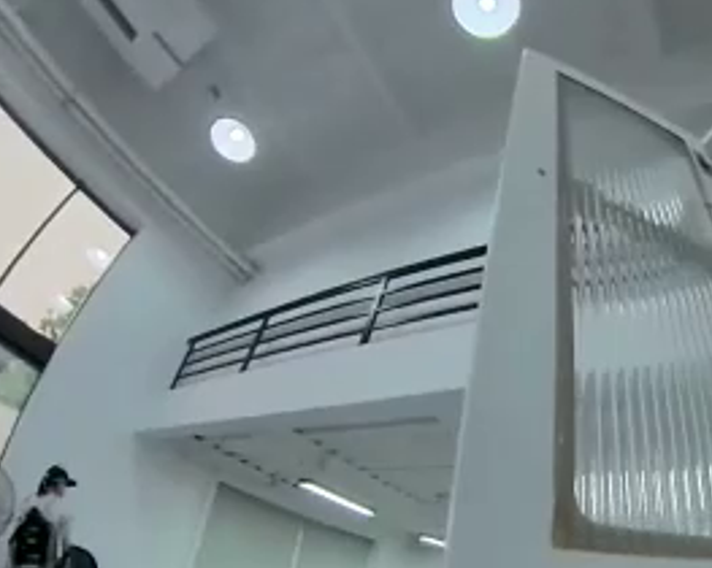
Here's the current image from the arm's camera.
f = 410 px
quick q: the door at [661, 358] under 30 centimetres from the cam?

yes

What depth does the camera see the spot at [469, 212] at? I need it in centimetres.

361.7 centimetres

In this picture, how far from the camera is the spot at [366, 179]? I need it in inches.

196.9 inches

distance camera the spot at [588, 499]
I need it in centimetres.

14.8 centimetres

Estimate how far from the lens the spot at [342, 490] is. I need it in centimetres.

477.1 centimetres

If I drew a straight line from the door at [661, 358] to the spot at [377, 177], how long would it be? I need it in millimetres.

4857 millimetres

